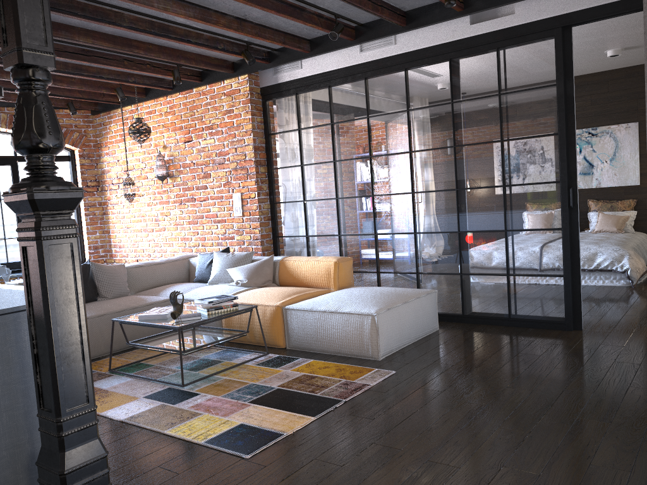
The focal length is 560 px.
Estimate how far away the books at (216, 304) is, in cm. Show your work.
Edges: (197, 306), (237, 303)
True size: about 29.8 cm
Apparent size = sqrt((237 - 197)^2 + (306 - 303)^2) = 40 px
Depth = focal length * true size / apparent size = 560 * 29.8 / 40 = 417.2 cm
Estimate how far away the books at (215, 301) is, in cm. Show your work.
Edges: (194, 302), (236, 299)
True size: about 31.5 cm
Apparent size = sqrt((236 - 194)^2 + (302 - 299)^2) = 42 px
Depth = focal length * true size / apparent size = 560 * 31.5 / 42 = 420.0 cm
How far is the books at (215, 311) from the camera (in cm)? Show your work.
Edges: (198, 311), (238, 309)
True size: about 30.2 cm
Apparent size = sqrt((238 - 198)^2 + (311 - 309)^2) = 40 px
Depth = focal length * true size / apparent size = 560 * 30.2 / 40 = 422.8 cm
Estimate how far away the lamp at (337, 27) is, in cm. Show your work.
Edges: (337, 17), (330, 39)
True size: about 19.0 cm
Apparent size = sqrt((337 - 330)^2 + (39 - 17)^2) = 23 px
Depth = focal length * true size / apparent size = 560 * 19.0 / 23 = 462.6 cm
